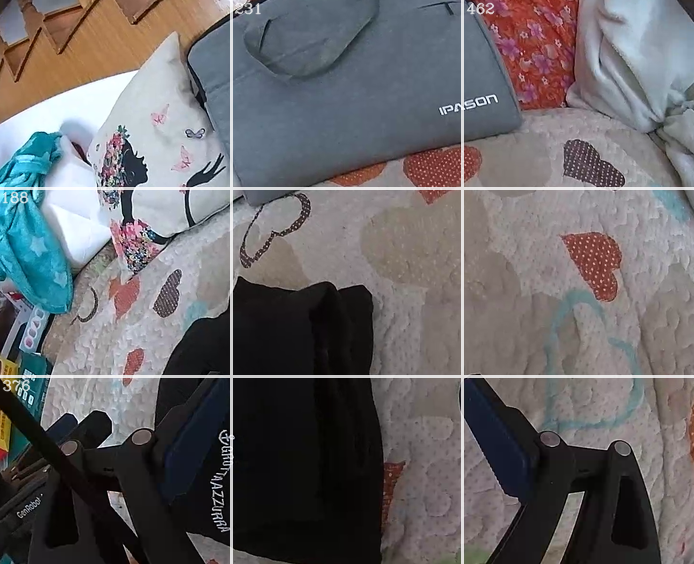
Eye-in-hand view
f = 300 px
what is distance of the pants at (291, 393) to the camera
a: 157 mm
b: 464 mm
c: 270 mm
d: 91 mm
a
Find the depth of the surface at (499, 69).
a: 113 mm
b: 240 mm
b
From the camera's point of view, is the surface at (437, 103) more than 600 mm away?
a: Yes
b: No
b
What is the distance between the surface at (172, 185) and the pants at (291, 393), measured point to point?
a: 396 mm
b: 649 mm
a
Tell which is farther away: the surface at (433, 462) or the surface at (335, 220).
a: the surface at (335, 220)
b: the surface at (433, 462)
a
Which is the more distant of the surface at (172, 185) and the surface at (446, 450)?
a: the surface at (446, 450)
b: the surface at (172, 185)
b
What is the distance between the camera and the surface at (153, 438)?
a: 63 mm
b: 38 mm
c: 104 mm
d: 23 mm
a
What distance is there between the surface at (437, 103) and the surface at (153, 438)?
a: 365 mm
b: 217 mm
a
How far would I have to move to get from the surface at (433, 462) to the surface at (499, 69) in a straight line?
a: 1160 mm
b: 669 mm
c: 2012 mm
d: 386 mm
d
